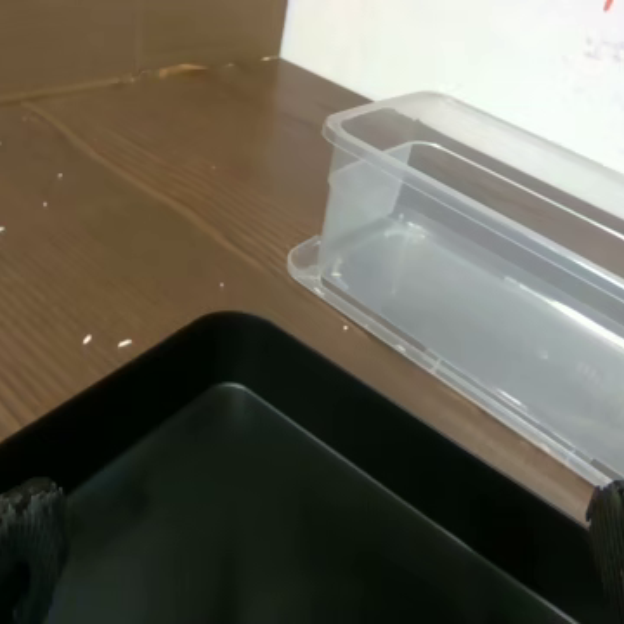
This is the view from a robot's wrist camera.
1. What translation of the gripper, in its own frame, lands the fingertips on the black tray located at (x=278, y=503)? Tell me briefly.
Shift 2.1 cm left, 10.6 cm down and 10.8 cm forward.
